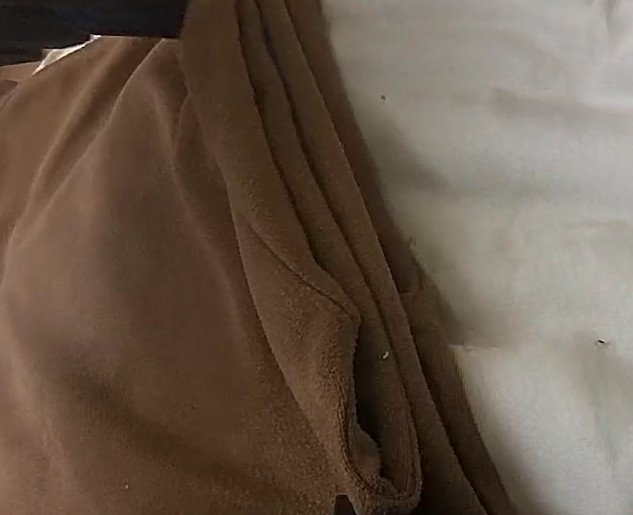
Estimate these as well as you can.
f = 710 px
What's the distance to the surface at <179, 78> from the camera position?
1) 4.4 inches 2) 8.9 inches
2
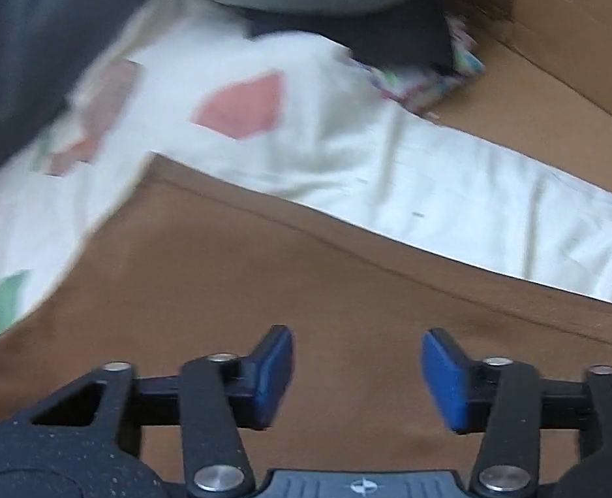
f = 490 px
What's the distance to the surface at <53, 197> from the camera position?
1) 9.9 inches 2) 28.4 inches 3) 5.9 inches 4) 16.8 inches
4
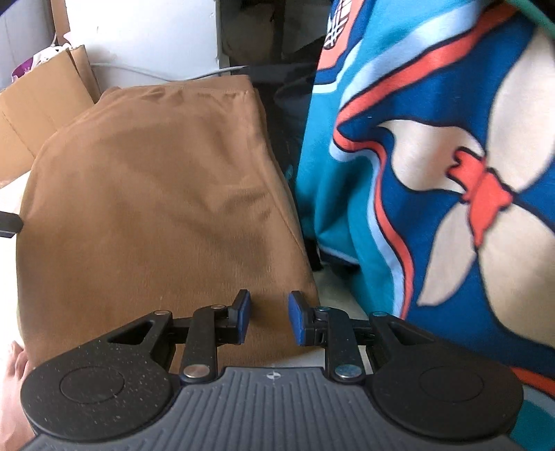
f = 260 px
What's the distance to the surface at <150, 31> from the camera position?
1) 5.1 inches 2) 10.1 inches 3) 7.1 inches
2
